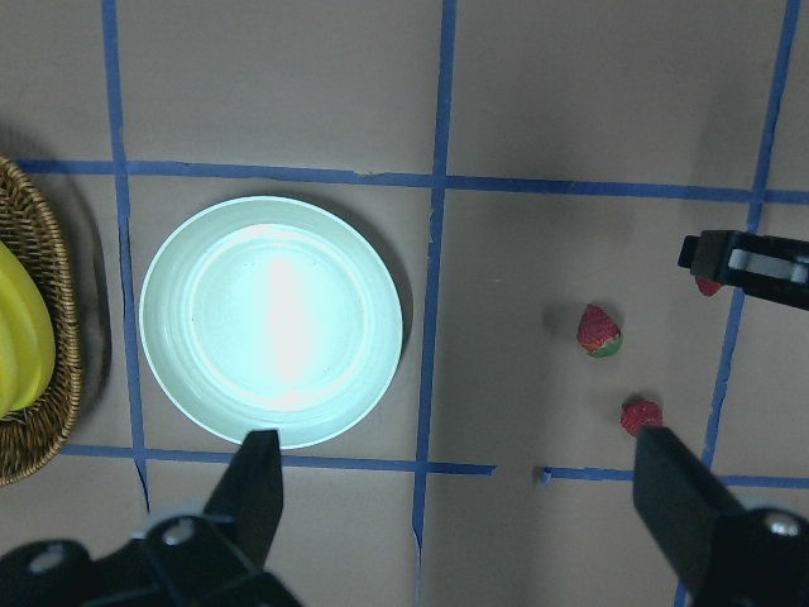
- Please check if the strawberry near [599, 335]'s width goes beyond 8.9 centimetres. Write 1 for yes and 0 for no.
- 0
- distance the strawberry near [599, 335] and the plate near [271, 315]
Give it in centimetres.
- about 25.1 centimetres
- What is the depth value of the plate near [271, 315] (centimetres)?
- about 46.1 centimetres
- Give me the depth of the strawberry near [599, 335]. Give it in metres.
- about 0.440 metres
